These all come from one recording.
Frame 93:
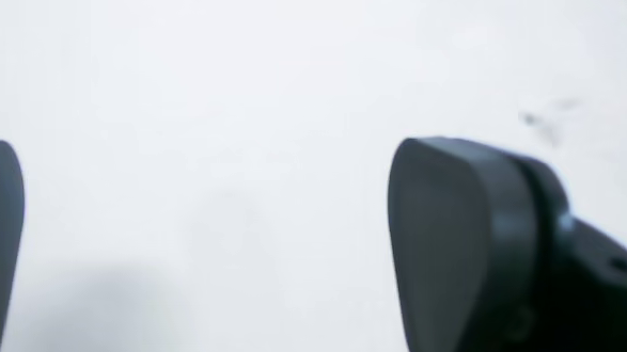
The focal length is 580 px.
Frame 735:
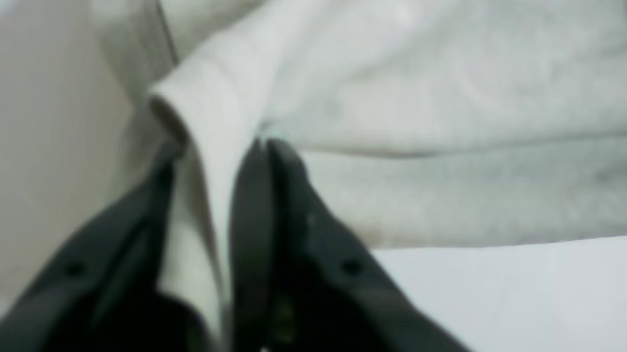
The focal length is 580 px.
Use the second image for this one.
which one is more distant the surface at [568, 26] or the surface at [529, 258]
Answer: the surface at [529, 258]
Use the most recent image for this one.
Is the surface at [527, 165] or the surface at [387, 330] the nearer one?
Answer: the surface at [387, 330]
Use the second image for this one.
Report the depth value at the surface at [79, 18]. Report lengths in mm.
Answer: 207 mm
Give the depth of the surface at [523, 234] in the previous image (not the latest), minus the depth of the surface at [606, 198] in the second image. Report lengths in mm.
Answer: -120 mm
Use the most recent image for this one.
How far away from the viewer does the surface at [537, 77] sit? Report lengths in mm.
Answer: 183 mm
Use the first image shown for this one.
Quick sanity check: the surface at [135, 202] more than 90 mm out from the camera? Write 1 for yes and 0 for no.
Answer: 1
